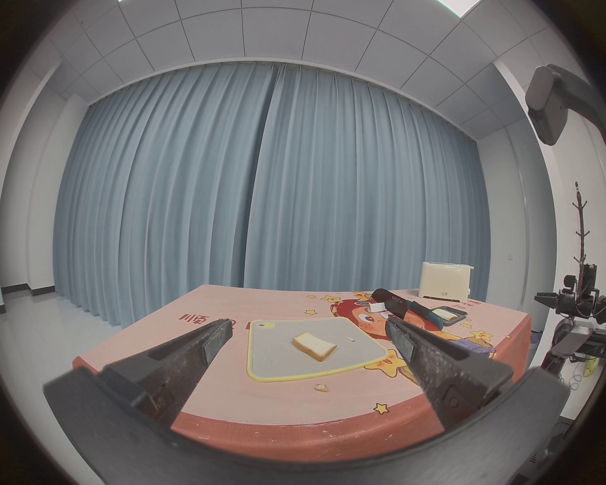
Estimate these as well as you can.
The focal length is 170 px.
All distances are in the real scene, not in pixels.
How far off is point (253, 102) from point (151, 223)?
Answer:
About 1343 mm
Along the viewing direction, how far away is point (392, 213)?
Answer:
About 1313 mm
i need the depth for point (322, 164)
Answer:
About 1223 mm
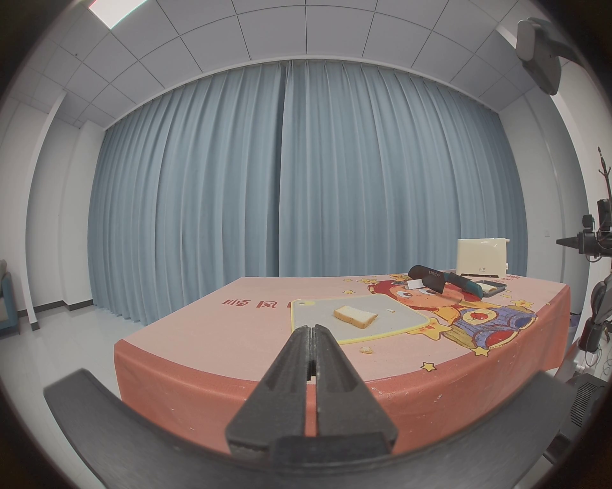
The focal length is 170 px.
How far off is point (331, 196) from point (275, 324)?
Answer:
About 1063 mm
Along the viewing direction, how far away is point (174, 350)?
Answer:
About 177 mm
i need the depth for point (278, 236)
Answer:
About 1155 mm
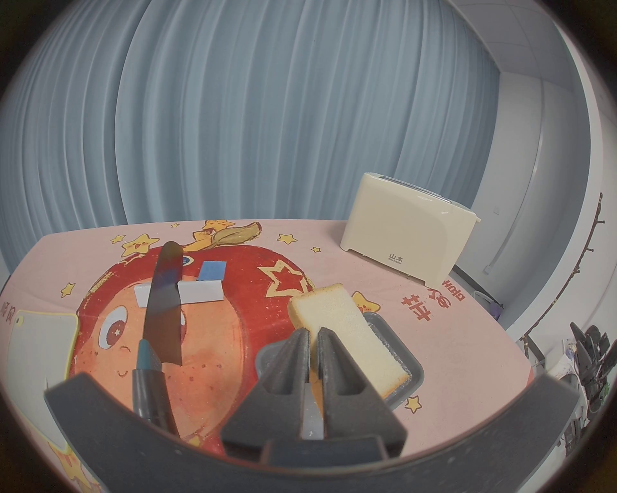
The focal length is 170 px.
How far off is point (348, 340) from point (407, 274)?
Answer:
About 274 mm
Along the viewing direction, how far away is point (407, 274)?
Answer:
About 294 mm
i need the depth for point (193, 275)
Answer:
About 213 mm
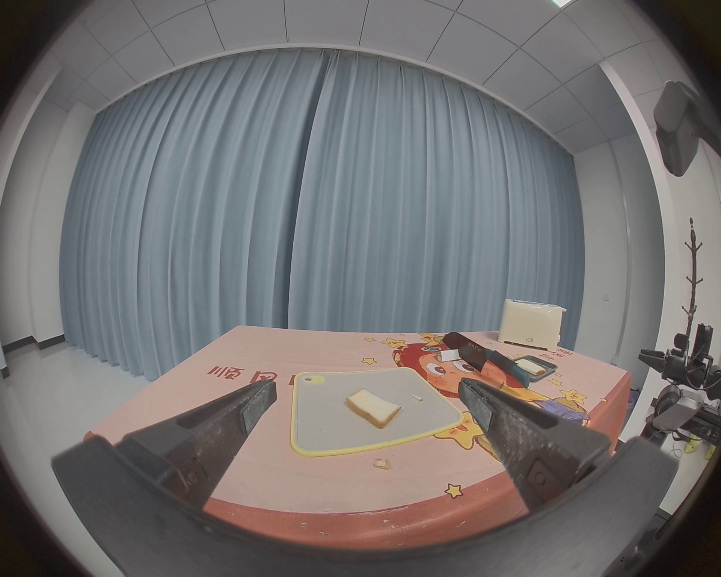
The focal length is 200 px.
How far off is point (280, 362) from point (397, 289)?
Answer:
About 902 mm
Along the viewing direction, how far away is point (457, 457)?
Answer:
About 177 mm
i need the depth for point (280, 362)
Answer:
About 404 mm
